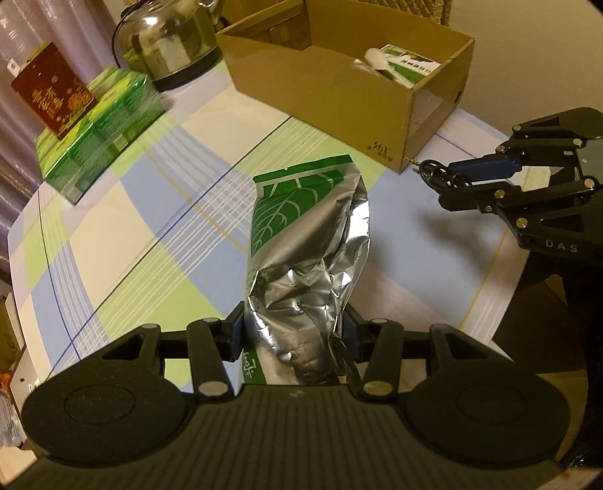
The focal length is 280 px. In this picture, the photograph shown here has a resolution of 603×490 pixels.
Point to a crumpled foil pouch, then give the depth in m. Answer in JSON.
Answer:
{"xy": [305, 241], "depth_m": 0.128}

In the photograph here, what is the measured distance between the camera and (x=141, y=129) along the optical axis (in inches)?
17.57

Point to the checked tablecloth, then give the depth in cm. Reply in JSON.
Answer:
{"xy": [143, 234], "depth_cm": 35.0}

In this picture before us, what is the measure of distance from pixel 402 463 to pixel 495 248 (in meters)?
0.31

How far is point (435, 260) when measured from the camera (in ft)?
0.90

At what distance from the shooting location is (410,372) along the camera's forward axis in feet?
0.75

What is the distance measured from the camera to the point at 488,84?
0.63 m

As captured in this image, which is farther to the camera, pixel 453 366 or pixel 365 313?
pixel 365 313

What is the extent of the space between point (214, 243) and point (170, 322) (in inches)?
4.22

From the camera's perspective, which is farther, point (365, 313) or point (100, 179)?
point (100, 179)

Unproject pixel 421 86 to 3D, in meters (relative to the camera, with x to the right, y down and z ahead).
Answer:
(0.116, -0.143, 0.215)

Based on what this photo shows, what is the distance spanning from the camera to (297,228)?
131 mm

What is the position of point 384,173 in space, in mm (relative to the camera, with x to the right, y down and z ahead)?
(108, -83, 330)

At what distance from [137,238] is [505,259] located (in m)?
0.47

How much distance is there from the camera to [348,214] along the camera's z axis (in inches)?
5.31

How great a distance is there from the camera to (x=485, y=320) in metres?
0.24

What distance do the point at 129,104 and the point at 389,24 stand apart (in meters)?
0.46

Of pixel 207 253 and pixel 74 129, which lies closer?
pixel 207 253

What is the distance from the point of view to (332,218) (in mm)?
132
